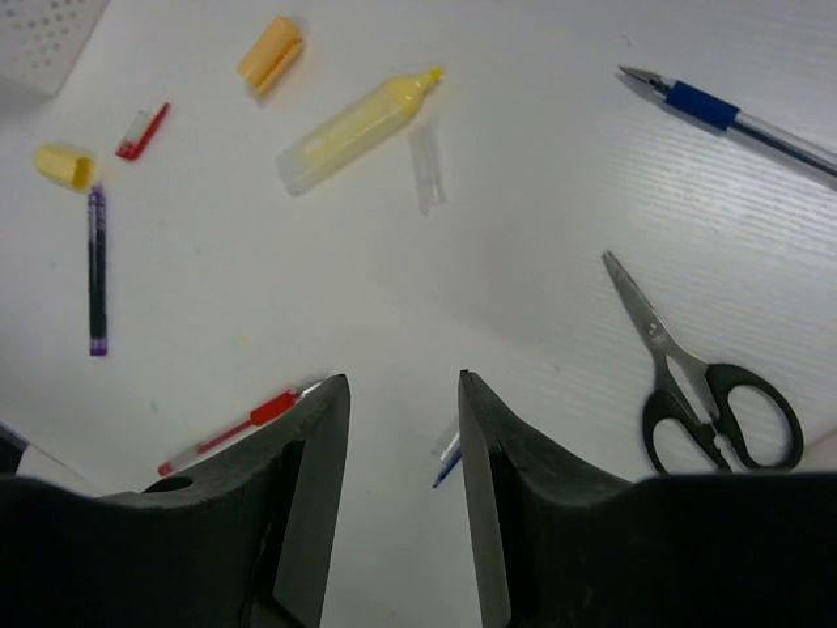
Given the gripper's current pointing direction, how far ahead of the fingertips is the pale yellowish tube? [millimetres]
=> Around 173 mm
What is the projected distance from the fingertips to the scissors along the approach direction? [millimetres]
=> Around 40 mm
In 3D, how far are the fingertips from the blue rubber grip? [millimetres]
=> Around 182 mm
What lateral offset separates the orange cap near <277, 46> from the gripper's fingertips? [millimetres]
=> 72 mm left
